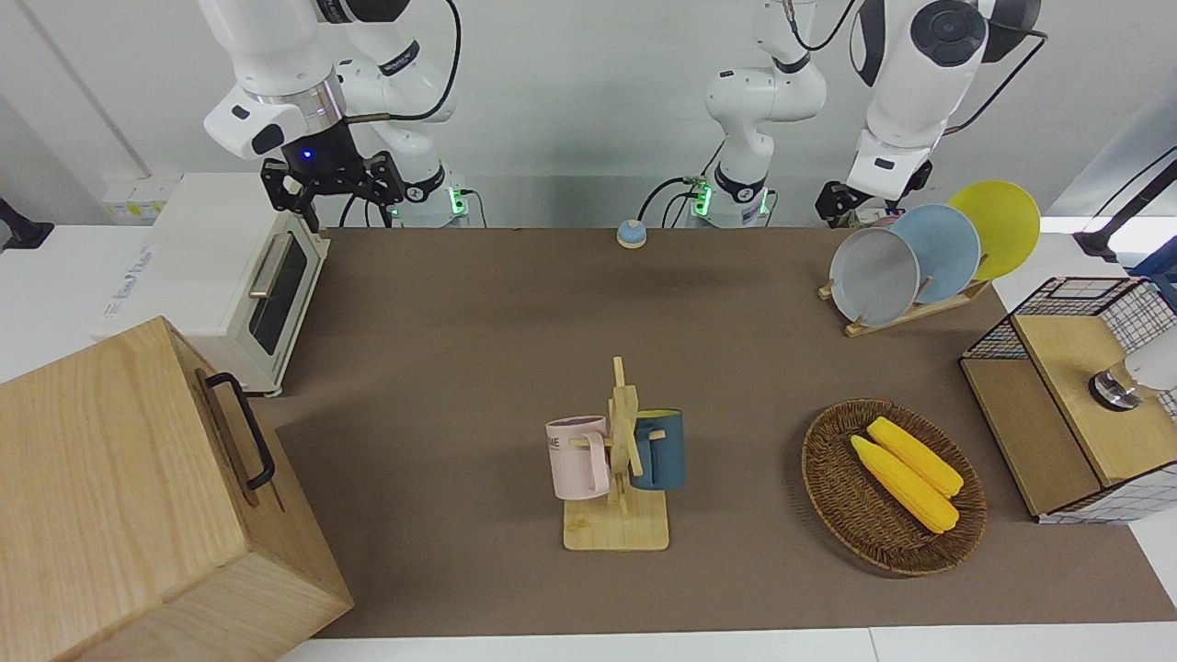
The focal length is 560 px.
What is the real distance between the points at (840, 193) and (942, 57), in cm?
24.2
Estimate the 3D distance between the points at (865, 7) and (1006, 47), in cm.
15.7
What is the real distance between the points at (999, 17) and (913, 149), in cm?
14.7
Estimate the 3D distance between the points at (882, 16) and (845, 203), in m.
0.258
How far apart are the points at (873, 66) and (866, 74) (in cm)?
1.5
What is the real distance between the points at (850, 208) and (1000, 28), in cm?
26.1
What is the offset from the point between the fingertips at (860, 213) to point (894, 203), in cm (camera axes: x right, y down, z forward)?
4.0, -1.0, -2.4
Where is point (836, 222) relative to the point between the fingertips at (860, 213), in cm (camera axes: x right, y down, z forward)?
-4.6, 1.7, -2.1
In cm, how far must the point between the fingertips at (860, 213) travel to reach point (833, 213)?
7.3
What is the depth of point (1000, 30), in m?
0.608
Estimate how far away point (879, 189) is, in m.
0.679
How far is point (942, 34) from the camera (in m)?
0.554
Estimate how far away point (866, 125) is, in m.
0.684
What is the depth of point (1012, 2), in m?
0.593
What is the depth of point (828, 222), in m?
0.855
